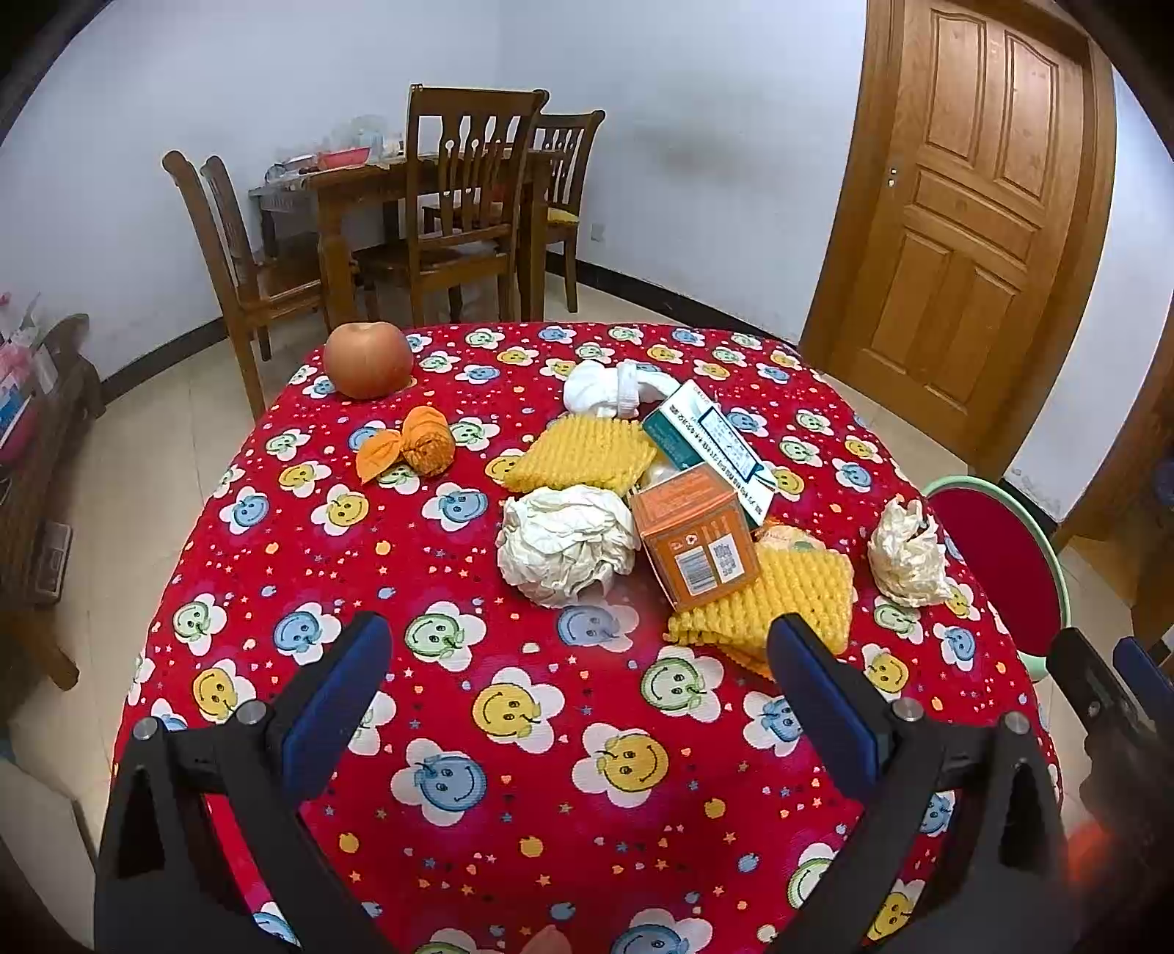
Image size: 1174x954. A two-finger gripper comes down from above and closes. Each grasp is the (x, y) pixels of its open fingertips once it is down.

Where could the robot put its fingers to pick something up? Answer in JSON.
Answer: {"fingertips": [[356, 443], [452, 486]]}

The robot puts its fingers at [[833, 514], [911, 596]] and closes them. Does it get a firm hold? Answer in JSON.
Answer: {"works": false, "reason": "slips"}

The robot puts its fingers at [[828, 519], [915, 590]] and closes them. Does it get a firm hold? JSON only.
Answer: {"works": false, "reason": "finger_hits_object"}

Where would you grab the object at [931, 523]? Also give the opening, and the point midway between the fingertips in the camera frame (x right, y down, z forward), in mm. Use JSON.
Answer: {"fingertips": [[858, 531], [943, 619]], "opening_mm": 83, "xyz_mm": [194, 54, 221]}

